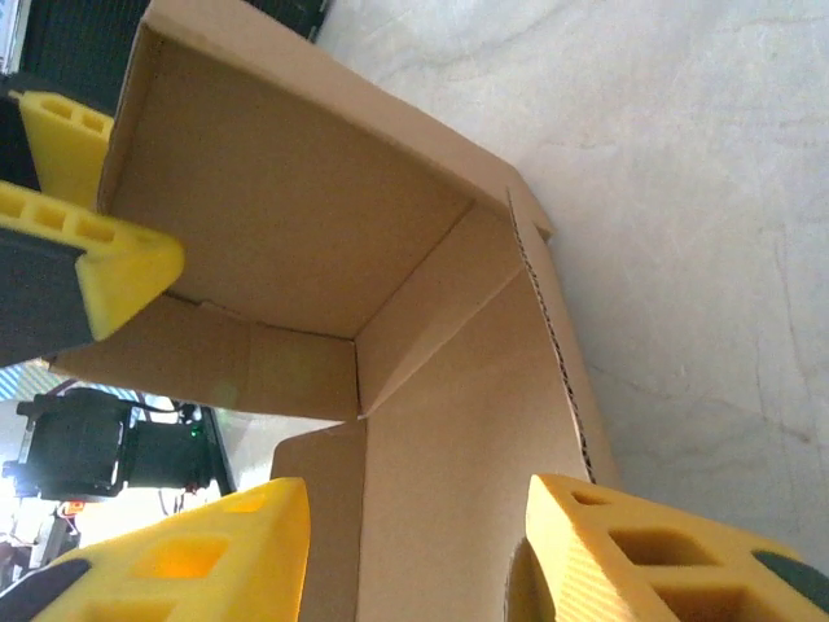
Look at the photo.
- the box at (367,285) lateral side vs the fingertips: left
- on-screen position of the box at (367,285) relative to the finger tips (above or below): above
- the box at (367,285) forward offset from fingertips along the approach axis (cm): 17.8
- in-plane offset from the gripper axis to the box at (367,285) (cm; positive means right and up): -2.4, -3.3
